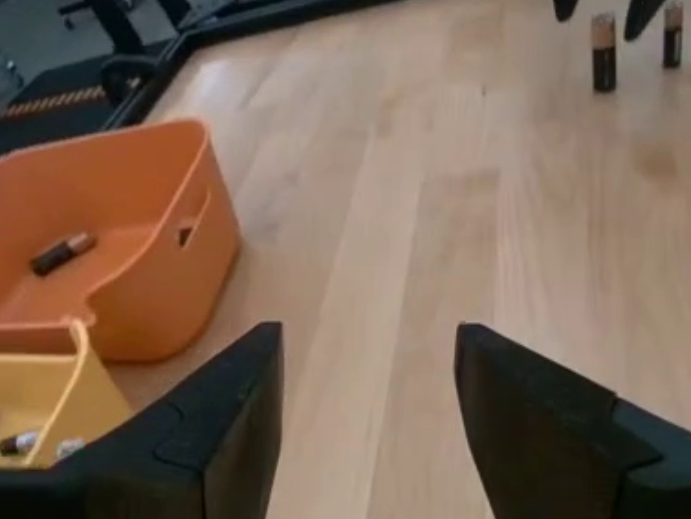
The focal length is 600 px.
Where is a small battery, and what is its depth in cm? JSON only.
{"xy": [605, 21], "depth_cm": 35.4}
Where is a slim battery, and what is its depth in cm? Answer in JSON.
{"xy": [675, 13], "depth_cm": 35.7}
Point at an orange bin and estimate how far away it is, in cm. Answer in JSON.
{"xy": [125, 186], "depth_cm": 41.5}
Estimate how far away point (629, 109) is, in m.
0.361
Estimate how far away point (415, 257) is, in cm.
33.4
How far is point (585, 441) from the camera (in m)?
0.066
